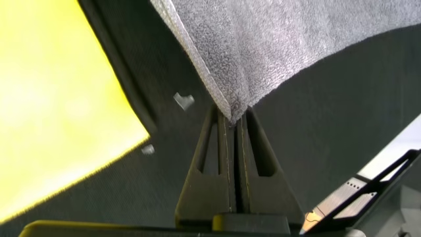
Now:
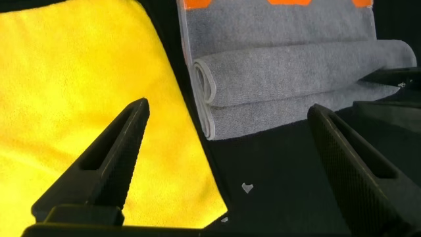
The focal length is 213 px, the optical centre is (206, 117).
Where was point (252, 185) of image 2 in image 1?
[192, 98]
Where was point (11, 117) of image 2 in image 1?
out of view
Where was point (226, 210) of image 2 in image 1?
[147, 132]
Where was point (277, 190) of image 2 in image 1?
hidden
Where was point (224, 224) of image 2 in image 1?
[148, 156]
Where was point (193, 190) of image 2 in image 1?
[79, 104]
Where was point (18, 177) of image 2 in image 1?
out of view
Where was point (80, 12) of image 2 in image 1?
out of view
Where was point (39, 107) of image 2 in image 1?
out of view
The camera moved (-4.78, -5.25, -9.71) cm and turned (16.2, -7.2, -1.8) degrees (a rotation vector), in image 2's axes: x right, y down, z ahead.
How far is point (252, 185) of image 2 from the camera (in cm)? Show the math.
Match in image 1: (192, 98)
Lens distortion: small
Without the rotation = (192, 98) rotated by (-16.2, 7.2, 1.8) degrees = (219, 159)
Shift in x = 219 − 252 = -33 px
Pixels from centre = 219 − 206 = 13 px
Depth = (focal length × move right − pixels from centre × move ahead) / shift = (213 × (-4.78) − 13 × (-9.71)) / (-33) = (-1018.14 − (-126.23)) / (-33) = -891.91 / (-33) = 27.0 cm
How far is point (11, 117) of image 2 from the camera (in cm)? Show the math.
Match in image 1: out of view, so can't triangulate
Depth ≈ 18.7 cm
